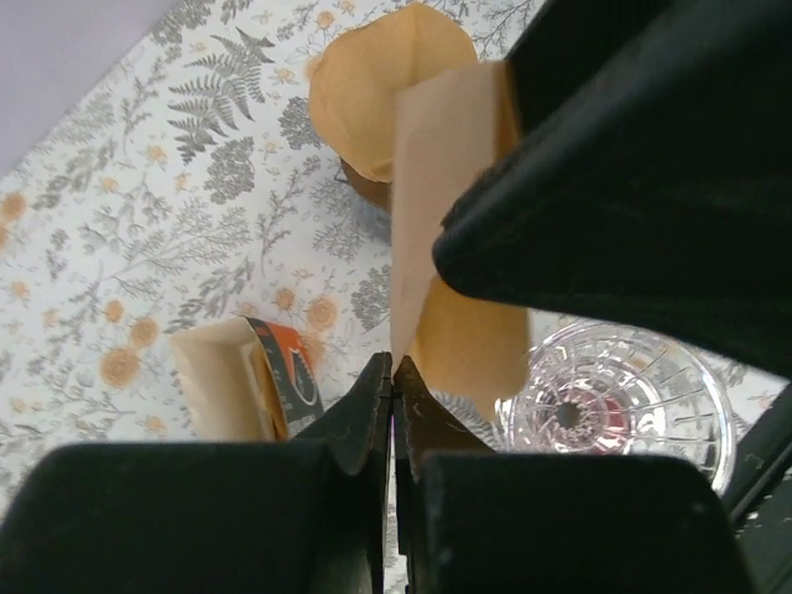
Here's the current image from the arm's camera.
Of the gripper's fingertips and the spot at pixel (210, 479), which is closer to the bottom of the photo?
the spot at pixel (210, 479)
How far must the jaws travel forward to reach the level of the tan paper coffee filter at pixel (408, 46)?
24.5 cm
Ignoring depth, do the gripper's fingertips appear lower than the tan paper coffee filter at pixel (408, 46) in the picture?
yes
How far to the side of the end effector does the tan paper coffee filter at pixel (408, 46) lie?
0.8 cm right
